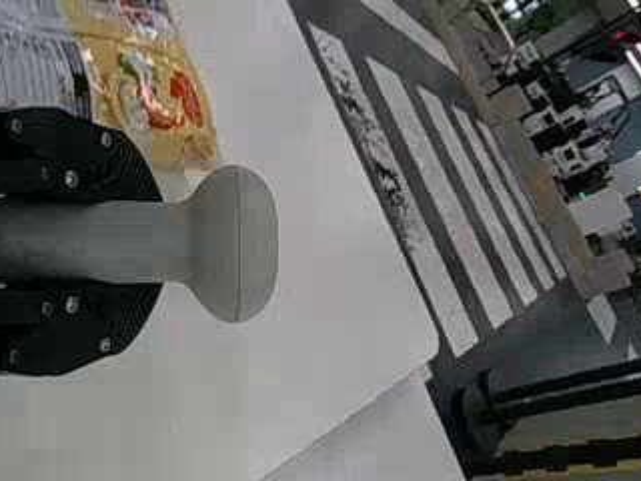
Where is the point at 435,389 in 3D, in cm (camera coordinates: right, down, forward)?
(53.1, 69.5, 205.6)

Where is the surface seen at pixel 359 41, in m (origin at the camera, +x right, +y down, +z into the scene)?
(0.306, -1.593, 3.478)

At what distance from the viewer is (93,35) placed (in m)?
0.275

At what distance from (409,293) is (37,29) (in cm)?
48.2

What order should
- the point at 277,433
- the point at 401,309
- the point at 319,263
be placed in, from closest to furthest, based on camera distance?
the point at 277,433 → the point at 319,263 → the point at 401,309

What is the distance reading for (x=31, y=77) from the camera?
0.757 ft

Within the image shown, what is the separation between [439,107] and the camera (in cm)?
449.7

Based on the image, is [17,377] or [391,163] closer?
[17,377]

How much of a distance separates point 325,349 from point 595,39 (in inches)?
256.22

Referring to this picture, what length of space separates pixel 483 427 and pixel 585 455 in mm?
999

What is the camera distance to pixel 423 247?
2.646 m

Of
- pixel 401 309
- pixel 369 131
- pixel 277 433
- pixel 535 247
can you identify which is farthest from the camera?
pixel 535 247

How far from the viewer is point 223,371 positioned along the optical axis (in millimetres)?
318

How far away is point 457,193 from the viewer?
366.3cm

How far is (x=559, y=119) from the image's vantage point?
27.371 ft

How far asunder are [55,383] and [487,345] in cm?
281.9

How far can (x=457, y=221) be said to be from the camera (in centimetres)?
335.1

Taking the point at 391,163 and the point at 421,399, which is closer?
the point at 421,399

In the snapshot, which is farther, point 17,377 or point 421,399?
point 421,399

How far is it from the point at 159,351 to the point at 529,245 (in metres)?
5.090

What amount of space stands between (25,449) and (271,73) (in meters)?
0.488

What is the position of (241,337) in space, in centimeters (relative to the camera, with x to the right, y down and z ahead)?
(-6.4, 7.8, 34.4)

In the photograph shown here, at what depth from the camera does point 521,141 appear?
23.023 ft
